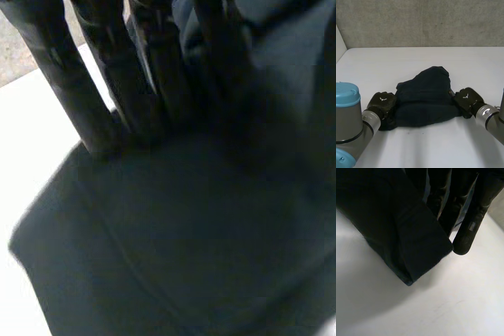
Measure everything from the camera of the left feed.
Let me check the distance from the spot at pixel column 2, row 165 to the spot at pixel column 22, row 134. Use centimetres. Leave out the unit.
6.1
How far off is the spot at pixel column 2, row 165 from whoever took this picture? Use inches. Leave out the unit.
19.9
